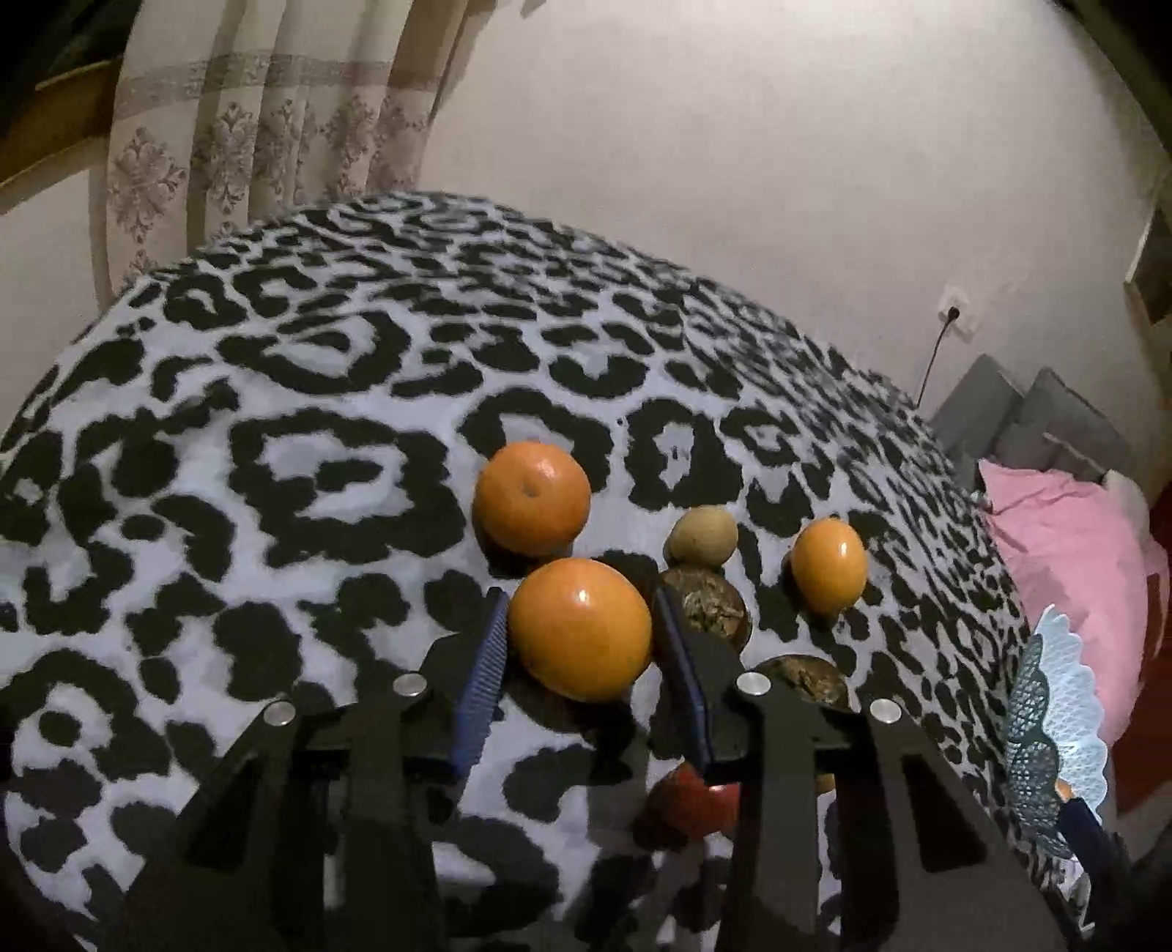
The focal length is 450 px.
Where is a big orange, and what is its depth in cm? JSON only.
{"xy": [579, 622], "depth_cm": 10.6}
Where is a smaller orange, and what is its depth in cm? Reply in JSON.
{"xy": [531, 504], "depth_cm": 14.1}
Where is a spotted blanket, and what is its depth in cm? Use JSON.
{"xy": [238, 480], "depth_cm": 13.0}
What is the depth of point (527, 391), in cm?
21.0
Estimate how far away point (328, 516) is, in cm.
13.8
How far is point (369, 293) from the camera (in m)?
0.221
